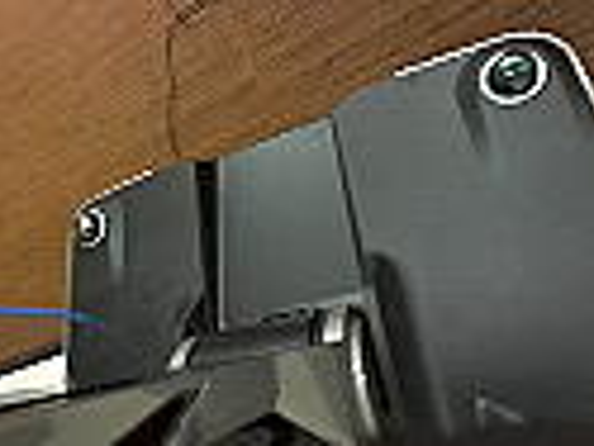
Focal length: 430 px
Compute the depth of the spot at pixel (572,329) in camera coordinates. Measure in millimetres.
367mm
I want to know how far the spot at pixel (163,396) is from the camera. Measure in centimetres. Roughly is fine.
20cm
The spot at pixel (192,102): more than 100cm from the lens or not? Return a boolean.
false
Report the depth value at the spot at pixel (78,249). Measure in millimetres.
585mm
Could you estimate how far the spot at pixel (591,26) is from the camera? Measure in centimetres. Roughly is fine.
59cm
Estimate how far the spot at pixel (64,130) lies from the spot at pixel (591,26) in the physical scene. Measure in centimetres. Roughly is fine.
102cm
